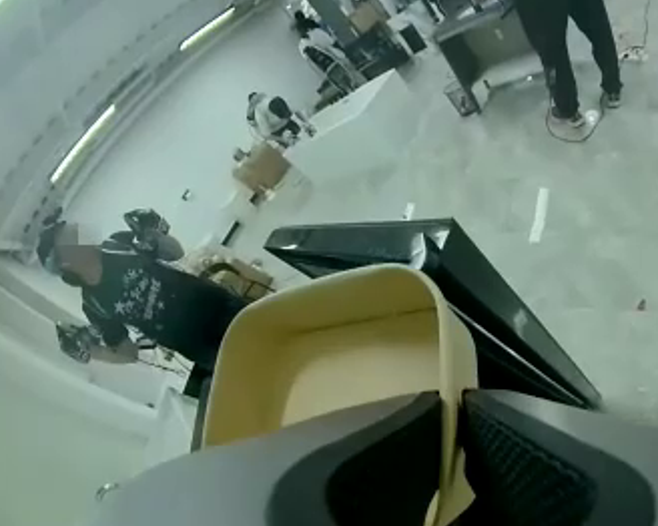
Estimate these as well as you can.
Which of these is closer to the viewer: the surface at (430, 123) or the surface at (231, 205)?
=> the surface at (430, 123)
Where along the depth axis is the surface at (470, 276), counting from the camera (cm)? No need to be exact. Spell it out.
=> twenty-three centimetres
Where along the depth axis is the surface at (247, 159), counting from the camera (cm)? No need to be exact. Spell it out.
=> four hundred ninety centimetres
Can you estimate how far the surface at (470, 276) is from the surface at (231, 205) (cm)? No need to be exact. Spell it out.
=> five hundred sixteen centimetres
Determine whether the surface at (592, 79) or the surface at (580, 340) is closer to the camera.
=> the surface at (580, 340)
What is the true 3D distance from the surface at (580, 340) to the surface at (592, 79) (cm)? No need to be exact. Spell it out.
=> one hundred eighty-one centimetres
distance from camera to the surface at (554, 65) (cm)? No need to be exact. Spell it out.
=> one hundred six centimetres
